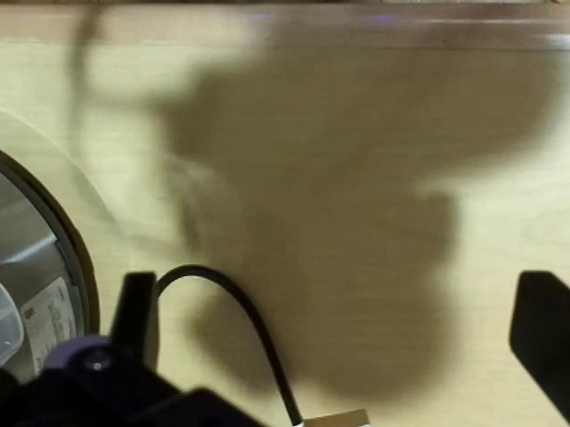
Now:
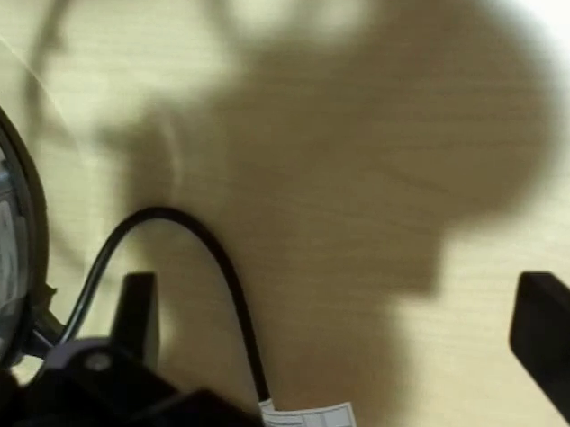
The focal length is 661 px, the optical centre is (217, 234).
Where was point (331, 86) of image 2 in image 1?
[327, 156]
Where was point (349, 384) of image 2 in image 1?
[367, 406]
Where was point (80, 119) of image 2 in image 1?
[115, 195]
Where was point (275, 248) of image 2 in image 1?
[291, 294]
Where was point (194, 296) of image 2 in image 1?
[225, 338]
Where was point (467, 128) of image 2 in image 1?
[448, 184]
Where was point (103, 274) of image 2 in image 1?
hidden
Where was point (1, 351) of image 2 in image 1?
hidden
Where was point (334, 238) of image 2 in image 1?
[342, 283]
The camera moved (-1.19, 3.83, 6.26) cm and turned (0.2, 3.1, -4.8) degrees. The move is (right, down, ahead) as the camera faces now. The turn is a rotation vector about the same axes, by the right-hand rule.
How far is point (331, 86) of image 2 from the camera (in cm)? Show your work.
Same point in image 1: (327, 156)
Lens distortion: small
With the camera's turn undone = (327, 156) rotated by (-0.2, -3.1, 4.8) degrees = (297, 167)
Parallax in y = 167 - 86 = 81 px
Pixels from centre = 167 - 234 = -67 px
Depth = (focal length × move down - pixels from centre × move ahead) / parallax = (661 × 3.83 - (-67) × 6.26) / 81 = (2531.63 - (-419.42)) / 81 = 2951.05 / 81 = 36.4 cm
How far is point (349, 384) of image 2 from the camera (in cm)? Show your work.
Same point in image 1: (367, 406)
Lens distortion: small
With the camera's turn undone = (367, 406) rotated by (-0.2, -3.1, 4.8) degrees = (315, 417)
Parallax in x = 315 - 349 = -34 px
Pixels from centre = 315 - 217 = 98 px
Depth = (focal length × move right - pixels from centre × move ahead) / parallax = (661 × (-1.19) - 98 × 6.26) / (-34) = (-786.59 - 613.48) / (-34) = -1400.07 / (-34) = 41.2 cm
